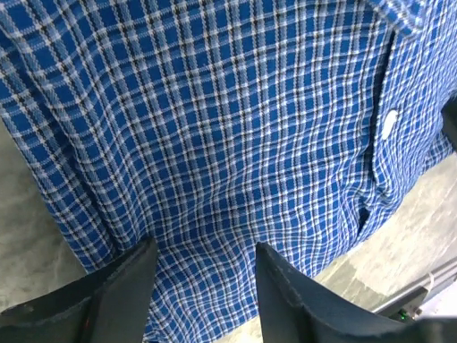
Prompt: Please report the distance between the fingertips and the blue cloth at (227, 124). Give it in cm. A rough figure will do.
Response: 5 centimeters

